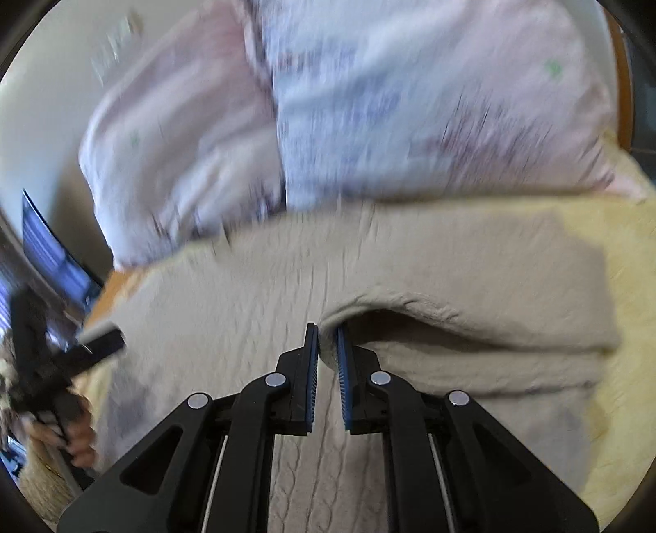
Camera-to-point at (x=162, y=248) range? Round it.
Approximately 15 inches.
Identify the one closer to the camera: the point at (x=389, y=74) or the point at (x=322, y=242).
The point at (x=389, y=74).
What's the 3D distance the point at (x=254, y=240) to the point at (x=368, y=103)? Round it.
Approximately 8 inches.
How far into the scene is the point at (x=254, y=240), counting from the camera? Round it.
Approximately 12 inches.
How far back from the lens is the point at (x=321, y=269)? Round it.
Approximately 9 inches.
